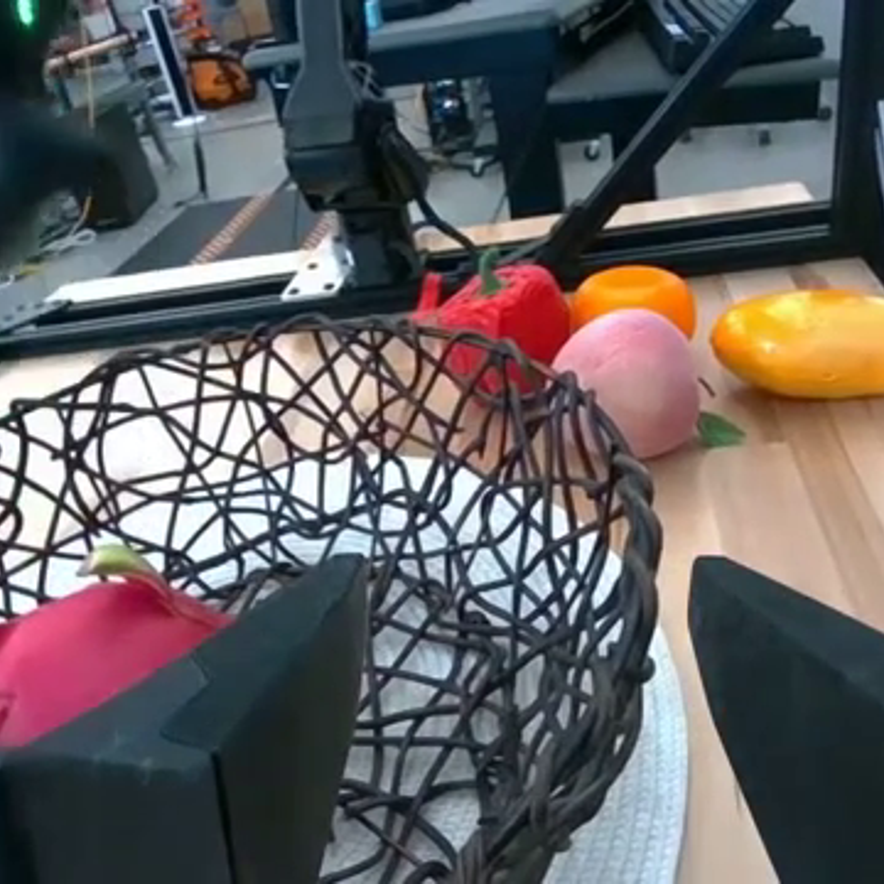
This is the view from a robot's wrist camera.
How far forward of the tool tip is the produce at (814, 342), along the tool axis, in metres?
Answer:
0.333 metres ahead.
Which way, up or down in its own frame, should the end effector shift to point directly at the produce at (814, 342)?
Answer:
Shift down.
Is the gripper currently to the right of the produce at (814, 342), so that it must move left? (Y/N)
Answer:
N.
